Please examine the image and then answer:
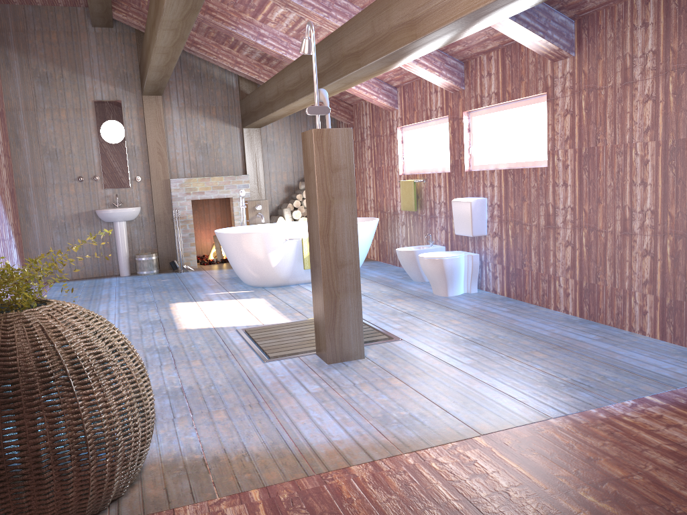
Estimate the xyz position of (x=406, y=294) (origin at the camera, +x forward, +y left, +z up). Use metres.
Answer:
(5.85, -0.62, -0.37)

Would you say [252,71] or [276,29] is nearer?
[276,29]

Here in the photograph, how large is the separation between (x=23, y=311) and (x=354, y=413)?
158 cm

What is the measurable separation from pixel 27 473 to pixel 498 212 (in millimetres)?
4431

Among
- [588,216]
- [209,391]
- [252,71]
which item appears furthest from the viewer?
[252,71]

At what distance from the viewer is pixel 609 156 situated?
13.6 feet

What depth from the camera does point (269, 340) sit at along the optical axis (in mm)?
4423

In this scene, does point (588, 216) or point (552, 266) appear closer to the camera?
point (588, 216)

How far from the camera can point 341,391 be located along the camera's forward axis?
3296mm

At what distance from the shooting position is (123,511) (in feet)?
7.22

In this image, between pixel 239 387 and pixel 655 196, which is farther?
pixel 655 196

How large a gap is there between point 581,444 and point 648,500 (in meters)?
0.45

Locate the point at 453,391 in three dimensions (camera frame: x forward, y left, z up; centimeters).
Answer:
(320, -59, -72)

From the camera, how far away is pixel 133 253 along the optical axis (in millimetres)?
8488

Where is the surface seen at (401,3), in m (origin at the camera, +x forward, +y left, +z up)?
(3.78, -0.37, 1.62)

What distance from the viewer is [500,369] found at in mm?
3504

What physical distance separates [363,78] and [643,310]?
2.77 m

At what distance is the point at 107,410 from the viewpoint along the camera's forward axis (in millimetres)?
2127

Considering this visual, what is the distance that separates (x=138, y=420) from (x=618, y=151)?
3.48 m

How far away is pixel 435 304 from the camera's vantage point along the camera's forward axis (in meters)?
5.35

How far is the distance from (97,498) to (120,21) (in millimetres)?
7058

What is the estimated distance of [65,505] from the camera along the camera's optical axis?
2043mm

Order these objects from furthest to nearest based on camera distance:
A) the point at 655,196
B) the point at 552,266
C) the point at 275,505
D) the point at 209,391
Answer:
the point at 552,266 → the point at 655,196 → the point at 209,391 → the point at 275,505
